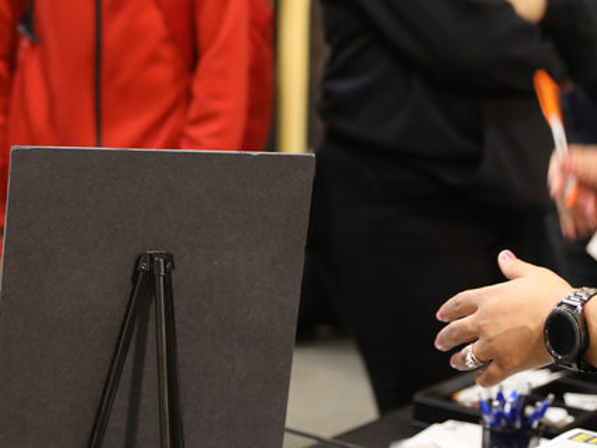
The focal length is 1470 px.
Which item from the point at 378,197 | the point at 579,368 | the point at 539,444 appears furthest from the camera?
the point at 378,197

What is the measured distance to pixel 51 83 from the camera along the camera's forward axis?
8.65 feet

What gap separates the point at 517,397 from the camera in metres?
1.75

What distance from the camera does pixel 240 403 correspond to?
138 cm

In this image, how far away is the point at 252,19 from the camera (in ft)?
8.78

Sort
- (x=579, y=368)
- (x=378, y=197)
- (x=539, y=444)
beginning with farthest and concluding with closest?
(x=378, y=197)
(x=539, y=444)
(x=579, y=368)

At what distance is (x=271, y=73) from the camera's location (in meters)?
2.82

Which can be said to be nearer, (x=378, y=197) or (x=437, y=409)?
(x=437, y=409)

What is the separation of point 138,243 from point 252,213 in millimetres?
107

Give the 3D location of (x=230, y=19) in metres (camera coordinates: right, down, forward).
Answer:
(-0.12, -0.36, 2.59)

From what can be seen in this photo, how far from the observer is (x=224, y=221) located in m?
1.32

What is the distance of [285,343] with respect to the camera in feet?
4.52

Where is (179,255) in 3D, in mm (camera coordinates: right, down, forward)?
(-106, 28, 1313)

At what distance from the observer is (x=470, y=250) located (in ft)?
8.28

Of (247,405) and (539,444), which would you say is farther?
(539,444)

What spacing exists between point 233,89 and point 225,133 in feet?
0.26

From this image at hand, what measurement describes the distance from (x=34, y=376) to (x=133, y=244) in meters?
0.15

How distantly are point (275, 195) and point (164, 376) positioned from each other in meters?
0.19

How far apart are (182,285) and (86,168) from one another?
0.14 metres

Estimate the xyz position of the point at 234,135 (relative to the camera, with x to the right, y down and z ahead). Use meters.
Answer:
(-0.11, -0.16, 2.60)

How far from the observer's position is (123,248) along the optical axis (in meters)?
1.29

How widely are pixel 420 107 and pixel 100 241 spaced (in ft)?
4.14
